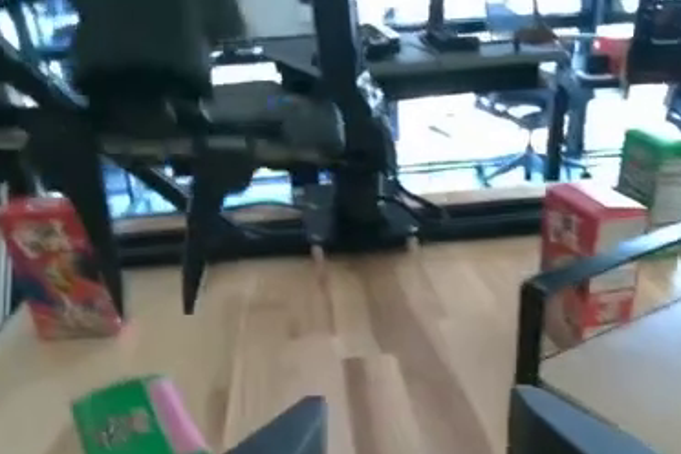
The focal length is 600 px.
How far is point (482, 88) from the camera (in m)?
1.11
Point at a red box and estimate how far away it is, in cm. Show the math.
Pixel: (55, 270)
Edge pixels: (26, 198), (82, 335)
Size in pixels = √((82 - 26)² + (335 - 198)²) = 148 px
Actual size ≈ 12.5 cm
Depth = focal length · actual size / size in pixels = 600 · 12.5 / 148 = 50.7 cm
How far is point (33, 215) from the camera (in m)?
0.47
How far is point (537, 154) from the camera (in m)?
3.34
